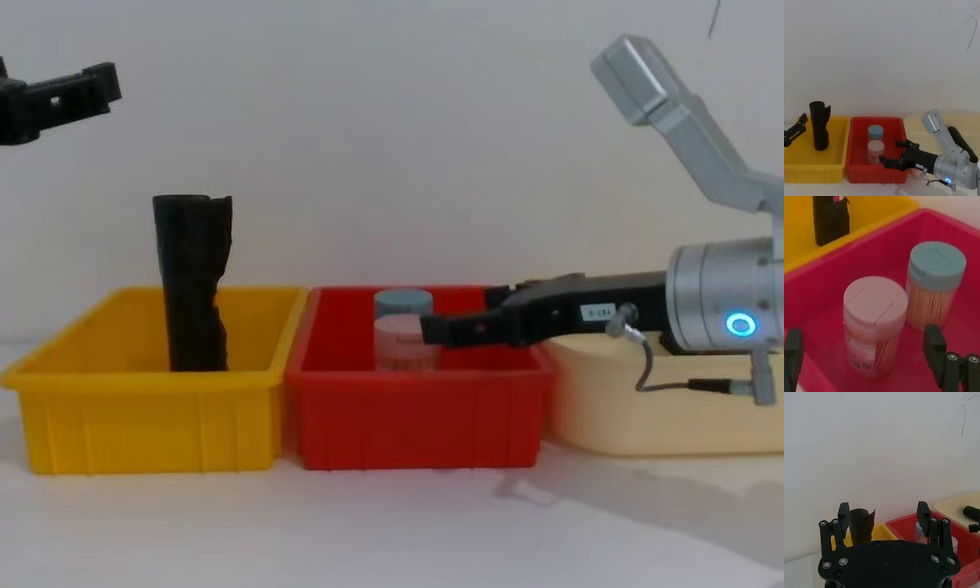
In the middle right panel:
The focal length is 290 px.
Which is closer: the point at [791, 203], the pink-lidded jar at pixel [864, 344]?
The pink-lidded jar at pixel [864, 344]
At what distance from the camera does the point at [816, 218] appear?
372 mm
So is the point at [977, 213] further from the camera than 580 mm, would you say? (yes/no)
No
